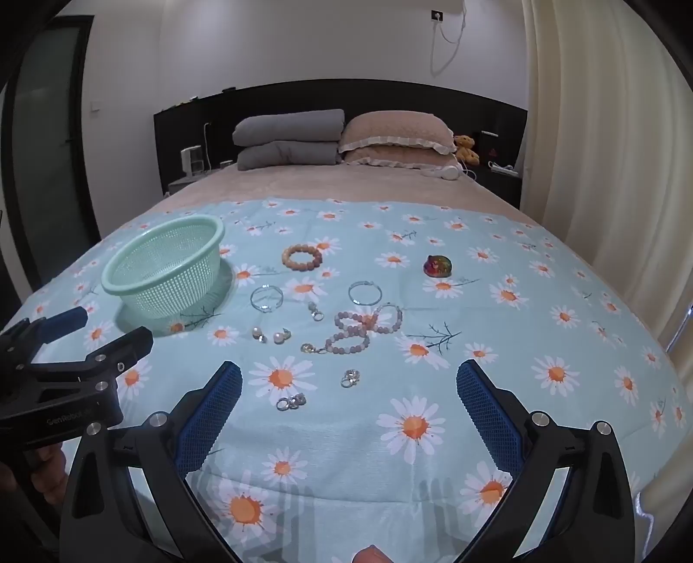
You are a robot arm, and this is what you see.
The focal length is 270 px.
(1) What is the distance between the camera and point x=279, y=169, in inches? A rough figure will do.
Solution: about 49 inches
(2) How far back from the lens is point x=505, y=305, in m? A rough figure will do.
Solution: about 0.33 meters
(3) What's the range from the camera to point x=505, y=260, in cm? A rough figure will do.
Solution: about 44 centimeters
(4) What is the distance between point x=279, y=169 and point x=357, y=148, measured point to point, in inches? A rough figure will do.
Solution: about 18 inches
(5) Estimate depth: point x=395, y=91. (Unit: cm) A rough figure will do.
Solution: about 140 centimeters
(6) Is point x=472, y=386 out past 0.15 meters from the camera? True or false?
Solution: false
